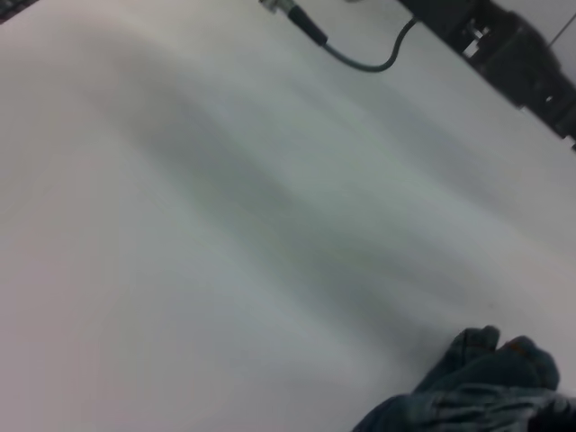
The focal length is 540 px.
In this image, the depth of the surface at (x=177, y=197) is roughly 31.8 cm.
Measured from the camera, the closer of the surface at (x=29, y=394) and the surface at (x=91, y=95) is the surface at (x=29, y=394).
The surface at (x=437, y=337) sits 32.5 cm from the camera.
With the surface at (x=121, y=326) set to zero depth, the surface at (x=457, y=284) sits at 9.7 cm.
